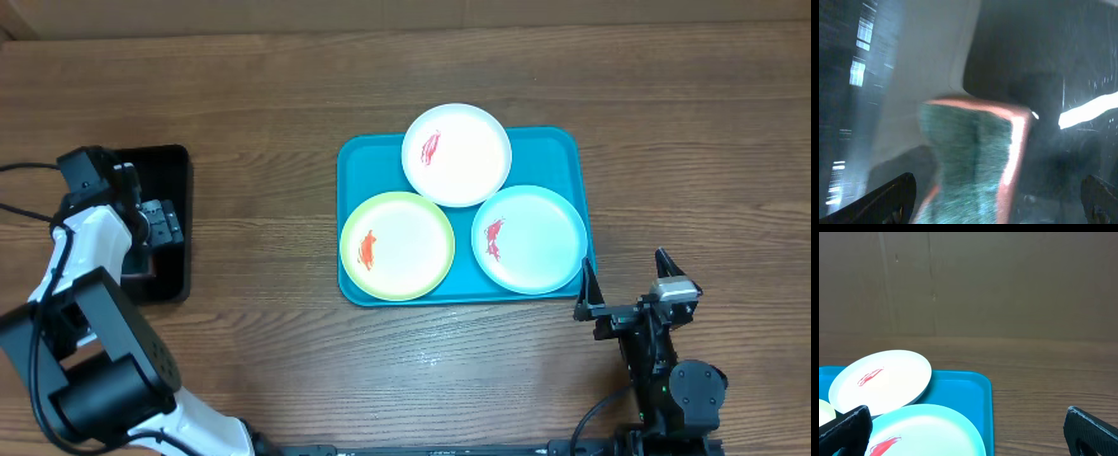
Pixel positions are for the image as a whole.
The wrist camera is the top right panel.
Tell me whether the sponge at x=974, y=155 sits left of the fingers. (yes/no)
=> Yes.
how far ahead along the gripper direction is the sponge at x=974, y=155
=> Around 7 mm to go.
